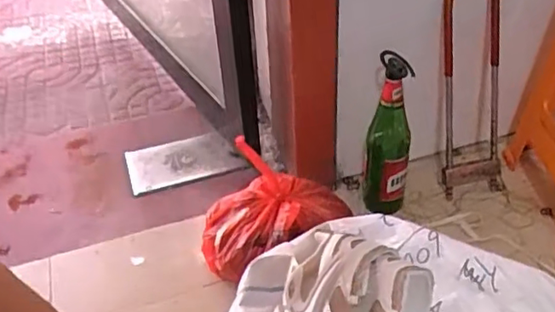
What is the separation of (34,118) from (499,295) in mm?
938

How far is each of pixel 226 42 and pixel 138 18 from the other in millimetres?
439

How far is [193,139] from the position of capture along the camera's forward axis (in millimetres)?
1068

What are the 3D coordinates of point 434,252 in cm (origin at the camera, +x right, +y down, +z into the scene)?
(21.0, 12.8, 74.3)

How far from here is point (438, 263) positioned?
28.85 inches

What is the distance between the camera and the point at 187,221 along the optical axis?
94.1 cm

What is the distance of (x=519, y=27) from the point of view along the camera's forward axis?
1206 mm

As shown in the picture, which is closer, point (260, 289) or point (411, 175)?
point (260, 289)

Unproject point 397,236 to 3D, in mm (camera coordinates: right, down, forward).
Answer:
(165, 110, 767)

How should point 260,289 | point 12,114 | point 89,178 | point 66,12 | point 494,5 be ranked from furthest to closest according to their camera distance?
1. point 66,12
2. point 12,114
3. point 89,178
4. point 494,5
5. point 260,289

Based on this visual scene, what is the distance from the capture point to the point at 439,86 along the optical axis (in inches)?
42.95

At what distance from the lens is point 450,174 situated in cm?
97.1

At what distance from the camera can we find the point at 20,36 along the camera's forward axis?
4.558 ft

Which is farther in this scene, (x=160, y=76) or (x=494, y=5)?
(x=160, y=76)

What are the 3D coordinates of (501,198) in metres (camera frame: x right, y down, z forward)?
(0.395, 0.076, 0.963)

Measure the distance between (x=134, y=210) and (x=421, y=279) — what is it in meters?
0.56

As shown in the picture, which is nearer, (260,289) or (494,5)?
(260,289)

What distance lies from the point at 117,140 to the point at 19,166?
6.41 inches

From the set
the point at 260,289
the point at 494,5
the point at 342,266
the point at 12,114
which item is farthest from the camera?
the point at 12,114

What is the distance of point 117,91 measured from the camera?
3.885ft

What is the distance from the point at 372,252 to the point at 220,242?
1.089ft

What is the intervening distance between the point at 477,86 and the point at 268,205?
1.654ft

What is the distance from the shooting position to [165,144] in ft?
3.48
